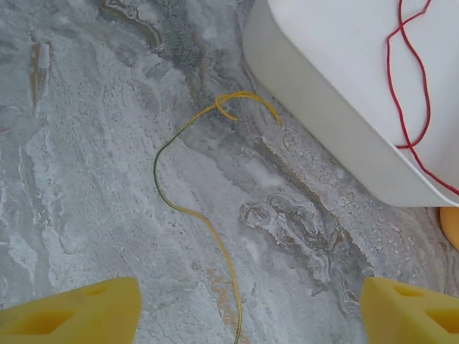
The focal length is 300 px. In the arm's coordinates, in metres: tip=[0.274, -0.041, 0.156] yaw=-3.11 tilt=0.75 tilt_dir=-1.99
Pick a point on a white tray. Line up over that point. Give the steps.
White tray: at (315, 52)
Where the gripper would land: (179, 266)
Gap right in the image: about 0.125 m
Gap up in the image: about 0.207 m
Image right, in the arm's axes = (cos(yaw), sin(yaw)) = (cos(-3.11), sin(-3.11)) = (-1.000, -0.032)
Image up, in the arm's axes = (-sin(yaw), cos(yaw)) = (0.032, -1.000)
Move = gap right * image right + gap up * image up = 0.125 * (-1.000, -0.032) + 0.207 * (0.032, -1.000) = (-0.118, -0.211) m
Goal = tip + move = (0.274, -0.041) + (-0.118, -0.211) = (0.156, -0.252) m
Length of the move = sqrt((-0.118)^2 + (-0.211)^2) = 0.242 m
Lined up already (within 0.02 m)? 0.242 >= 0.02, so no
